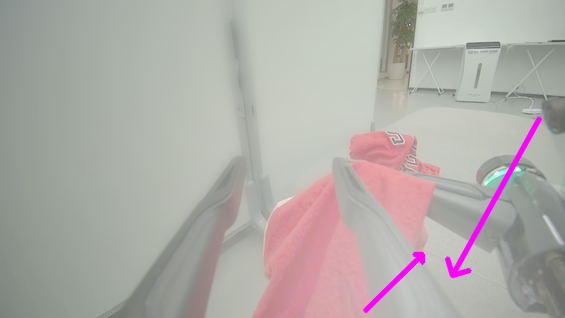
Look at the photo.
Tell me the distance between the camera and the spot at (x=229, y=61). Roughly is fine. Maybe 620 millimetres.
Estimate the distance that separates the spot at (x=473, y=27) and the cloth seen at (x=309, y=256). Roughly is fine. Estimated: 4083 millimetres.
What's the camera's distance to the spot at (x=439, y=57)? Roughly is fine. 3266 millimetres or so.
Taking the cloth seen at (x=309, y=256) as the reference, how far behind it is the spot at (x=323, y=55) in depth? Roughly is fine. Around 768 millimetres deeper.
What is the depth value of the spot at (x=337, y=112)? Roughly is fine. Estimated at 1083 millimetres.
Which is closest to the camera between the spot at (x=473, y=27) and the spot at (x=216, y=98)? The spot at (x=216, y=98), by the look of it.
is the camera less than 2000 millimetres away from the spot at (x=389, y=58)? nope
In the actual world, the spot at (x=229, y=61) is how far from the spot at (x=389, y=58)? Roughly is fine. Roughly 4955 millimetres.
